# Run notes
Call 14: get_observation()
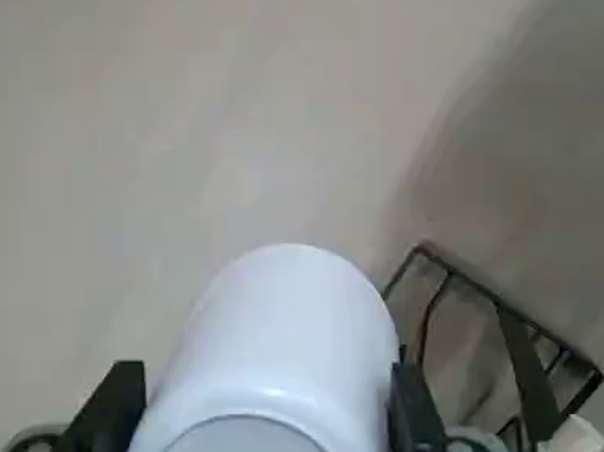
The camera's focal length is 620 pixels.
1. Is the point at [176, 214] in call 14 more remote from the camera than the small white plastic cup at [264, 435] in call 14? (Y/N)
Y
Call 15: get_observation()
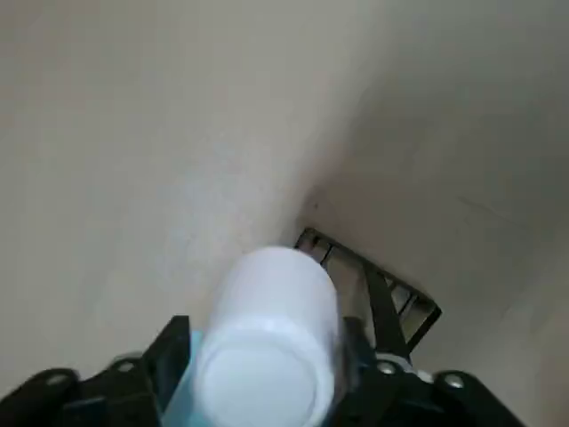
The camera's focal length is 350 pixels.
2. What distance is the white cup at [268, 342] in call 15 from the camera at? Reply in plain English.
The depth is 12.3cm.
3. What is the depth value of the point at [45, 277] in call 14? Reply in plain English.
Close to 43.1cm.
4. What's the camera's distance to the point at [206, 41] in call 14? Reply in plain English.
Depth: 38.3cm.
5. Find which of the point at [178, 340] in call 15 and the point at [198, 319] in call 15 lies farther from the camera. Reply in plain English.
The point at [198, 319] in call 15 is farther.
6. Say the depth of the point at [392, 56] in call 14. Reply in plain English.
About 36.4cm.
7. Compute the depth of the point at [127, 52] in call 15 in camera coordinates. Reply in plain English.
29.2cm or so.
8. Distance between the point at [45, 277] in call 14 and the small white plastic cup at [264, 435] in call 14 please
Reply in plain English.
About 34.7cm, straight-line.
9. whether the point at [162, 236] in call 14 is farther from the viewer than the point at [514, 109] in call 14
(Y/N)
Y
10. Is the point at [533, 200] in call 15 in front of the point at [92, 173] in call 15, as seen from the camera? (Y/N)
Y
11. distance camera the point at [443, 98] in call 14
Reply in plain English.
36.2cm from the camera.
